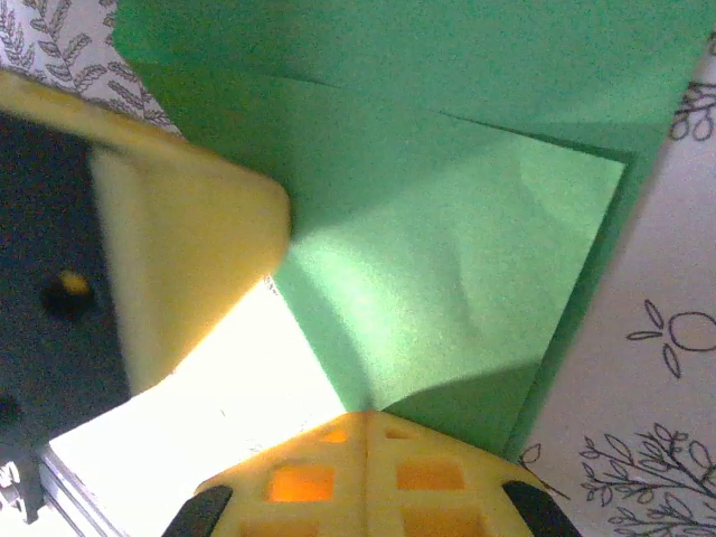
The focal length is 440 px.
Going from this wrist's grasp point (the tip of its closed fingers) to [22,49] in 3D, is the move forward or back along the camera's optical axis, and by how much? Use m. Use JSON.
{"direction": "forward", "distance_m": 0.028}

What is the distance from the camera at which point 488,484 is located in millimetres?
62

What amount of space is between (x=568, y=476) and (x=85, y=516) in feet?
0.87

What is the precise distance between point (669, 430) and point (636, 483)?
1.1 centimetres

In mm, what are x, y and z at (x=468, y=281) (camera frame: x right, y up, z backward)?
(17, -2, -69)

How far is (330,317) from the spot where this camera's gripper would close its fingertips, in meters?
0.03

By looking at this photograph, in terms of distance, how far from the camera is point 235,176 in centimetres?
6.9

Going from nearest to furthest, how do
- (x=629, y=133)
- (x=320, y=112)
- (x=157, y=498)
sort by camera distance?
(x=629, y=133) < (x=320, y=112) < (x=157, y=498)

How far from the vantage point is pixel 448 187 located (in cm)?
6.6

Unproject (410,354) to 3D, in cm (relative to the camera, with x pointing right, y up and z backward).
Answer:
(0.9, -1.6, -7.9)

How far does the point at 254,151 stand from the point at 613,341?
69mm

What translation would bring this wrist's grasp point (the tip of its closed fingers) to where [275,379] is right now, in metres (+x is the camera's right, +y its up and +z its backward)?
(-0.022, 0.008, -0.013)

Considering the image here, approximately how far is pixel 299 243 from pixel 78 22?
81mm

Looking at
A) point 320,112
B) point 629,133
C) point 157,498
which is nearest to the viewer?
point 629,133

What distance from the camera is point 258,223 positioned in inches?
2.96

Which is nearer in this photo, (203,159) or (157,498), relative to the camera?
(203,159)

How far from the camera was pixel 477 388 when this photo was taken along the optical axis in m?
0.07

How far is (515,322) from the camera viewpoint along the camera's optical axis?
2.62 inches

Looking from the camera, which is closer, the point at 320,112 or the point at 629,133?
the point at 629,133

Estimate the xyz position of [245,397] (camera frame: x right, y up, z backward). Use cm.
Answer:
(-3.1, -3.4, -11.6)

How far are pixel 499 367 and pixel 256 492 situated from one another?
41 mm

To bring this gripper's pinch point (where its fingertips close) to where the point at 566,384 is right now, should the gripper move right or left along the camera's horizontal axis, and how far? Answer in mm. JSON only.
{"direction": "right", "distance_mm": 31}

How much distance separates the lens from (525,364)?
0.222ft

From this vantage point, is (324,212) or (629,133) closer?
(629,133)

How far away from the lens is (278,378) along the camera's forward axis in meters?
0.11

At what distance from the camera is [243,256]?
7.3 cm
